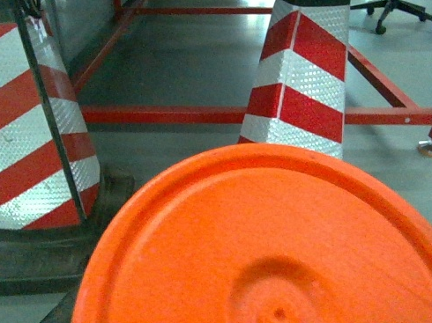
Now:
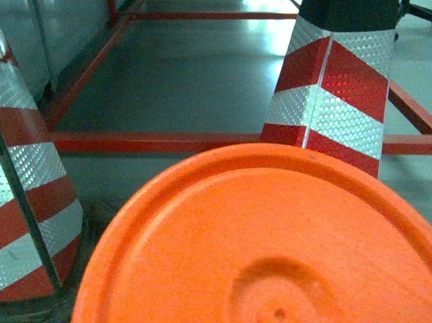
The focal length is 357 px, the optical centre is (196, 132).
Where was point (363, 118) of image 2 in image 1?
[327, 76]
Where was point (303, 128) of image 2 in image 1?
[280, 84]
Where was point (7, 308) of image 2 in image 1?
[42, 235]
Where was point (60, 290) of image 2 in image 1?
[85, 222]
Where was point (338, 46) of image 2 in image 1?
[304, 18]
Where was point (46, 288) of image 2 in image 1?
[74, 218]
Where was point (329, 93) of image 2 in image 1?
[299, 56]
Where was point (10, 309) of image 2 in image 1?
[44, 236]
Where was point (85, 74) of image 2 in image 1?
[96, 60]
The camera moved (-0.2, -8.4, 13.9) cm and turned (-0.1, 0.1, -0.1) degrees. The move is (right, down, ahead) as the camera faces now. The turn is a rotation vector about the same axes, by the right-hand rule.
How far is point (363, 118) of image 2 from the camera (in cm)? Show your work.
Same point in image 1: (327, 76)
Lens distortion: small
Corrected for the turn = (327, 76) rotated by (0.1, -0.1, 0.1) degrees = (326, 76)
Disparity in y = 76 - 118 = -42 px
Pixels from centre = 76 - 132 = -56 px
Depth = (focal length * move down - pixels from centre * move ahead) / disparity = (357 * (-8.4) - (-56) * 13.9) / (-42) = (-2998.8 - (-778.4)) / (-42) = -2220.4 / (-42) = 52.9 cm
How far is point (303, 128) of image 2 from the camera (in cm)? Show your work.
Same point in image 1: (280, 84)
Lens distortion: small
Corrected for the turn = (280, 84) rotated by (0.1, -0.1, 0.1) degrees = (279, 84)
Disparity in y = 84 - 128 = -44 px
Pixels from centre = 84 - 132 = -48 px
Depth = (focal length * move down - pixels from centre * move ahead) / disparity = (357 * (-8.4) - (-48) * 13.9) / (-44) = (-2998.8 - (-667.2)) / (-44) = -2331.6 / (-44) = 53.0 cm
